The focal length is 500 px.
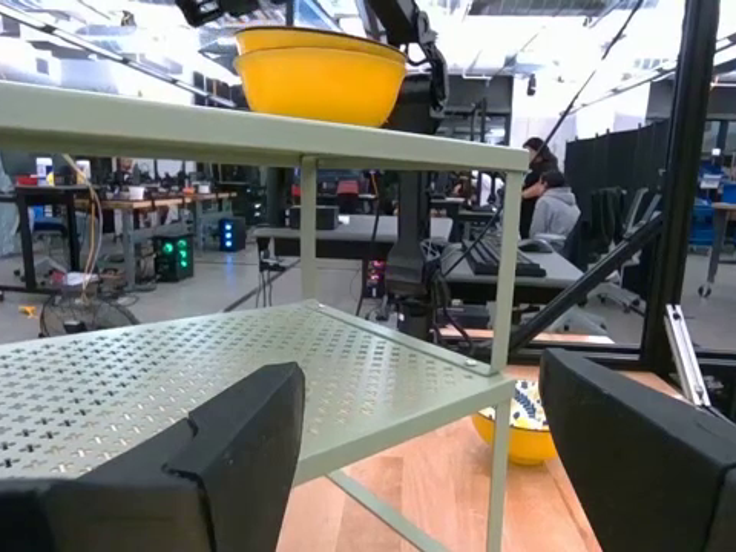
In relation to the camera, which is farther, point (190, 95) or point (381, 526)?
point (190, 95)

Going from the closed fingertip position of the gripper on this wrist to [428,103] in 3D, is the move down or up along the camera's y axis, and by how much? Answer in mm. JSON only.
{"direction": "up", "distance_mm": 254}

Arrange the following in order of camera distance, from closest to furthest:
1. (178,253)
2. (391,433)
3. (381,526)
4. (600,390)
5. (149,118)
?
(600,390) < (149,118) < (391,433) < (381,526) < (178,253)

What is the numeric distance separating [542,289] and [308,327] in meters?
0.695

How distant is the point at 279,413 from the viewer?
3.42 inches

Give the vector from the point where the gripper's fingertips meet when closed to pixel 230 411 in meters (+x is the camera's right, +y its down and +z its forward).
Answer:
(-0.032, 0.001, -0.032)

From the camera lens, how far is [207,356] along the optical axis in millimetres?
315

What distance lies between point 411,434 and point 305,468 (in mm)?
63

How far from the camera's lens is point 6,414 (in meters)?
0.230

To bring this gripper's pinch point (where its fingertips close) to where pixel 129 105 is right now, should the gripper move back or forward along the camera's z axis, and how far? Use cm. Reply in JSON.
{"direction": "forward", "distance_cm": 6.2}

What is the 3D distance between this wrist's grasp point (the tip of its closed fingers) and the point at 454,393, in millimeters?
182

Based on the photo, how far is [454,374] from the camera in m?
0.304

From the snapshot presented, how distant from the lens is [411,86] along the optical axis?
0.677m

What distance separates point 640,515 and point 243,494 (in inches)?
2.31

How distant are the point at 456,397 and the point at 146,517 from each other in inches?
9.55

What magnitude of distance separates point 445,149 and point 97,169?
4.067 metres

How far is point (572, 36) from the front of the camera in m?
3.960

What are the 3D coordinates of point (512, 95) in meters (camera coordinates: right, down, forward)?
(1.199, -1.492, 4.105)

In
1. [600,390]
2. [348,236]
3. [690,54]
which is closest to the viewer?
[600,390]

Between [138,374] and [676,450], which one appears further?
[138,374]

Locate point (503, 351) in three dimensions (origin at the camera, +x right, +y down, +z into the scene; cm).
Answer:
(8.1, 4.6, 29.7)

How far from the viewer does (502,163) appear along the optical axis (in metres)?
0.273

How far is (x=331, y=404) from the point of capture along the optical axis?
26.4cm

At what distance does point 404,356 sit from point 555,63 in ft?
14.341

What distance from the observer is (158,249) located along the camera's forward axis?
3.922 m

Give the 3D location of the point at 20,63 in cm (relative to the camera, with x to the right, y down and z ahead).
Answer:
(-284.3, -173.7, 405.9)

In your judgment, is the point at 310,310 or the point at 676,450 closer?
the point at 676,450
